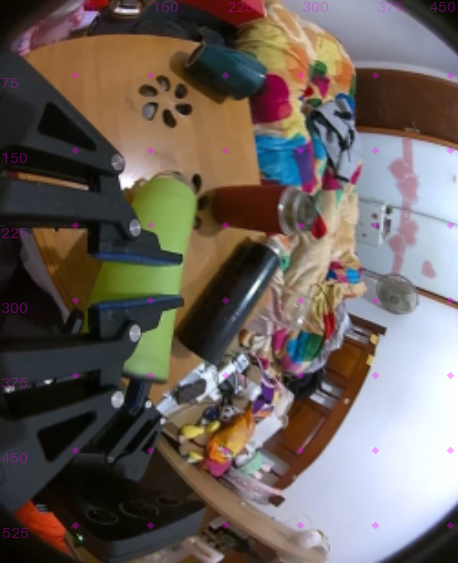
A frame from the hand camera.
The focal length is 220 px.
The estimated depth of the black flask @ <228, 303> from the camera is 29.8 cm.
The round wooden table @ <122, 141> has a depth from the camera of 16.8 cm.
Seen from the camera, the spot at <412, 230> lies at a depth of 147.6 cm.
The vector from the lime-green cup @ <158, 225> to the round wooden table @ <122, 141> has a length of 12.1 cm.
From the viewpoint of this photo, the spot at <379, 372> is 115.5 cm away.
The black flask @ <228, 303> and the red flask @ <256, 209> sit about 13.1 cm from each other.
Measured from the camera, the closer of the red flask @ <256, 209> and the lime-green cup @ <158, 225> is the lime-green cup.
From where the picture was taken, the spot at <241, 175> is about 31.0 cm away.
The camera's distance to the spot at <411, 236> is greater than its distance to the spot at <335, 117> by 98.9 cm.
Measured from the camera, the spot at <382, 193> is 155.9 cm away.
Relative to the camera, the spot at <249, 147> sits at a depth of 30.4 cm.
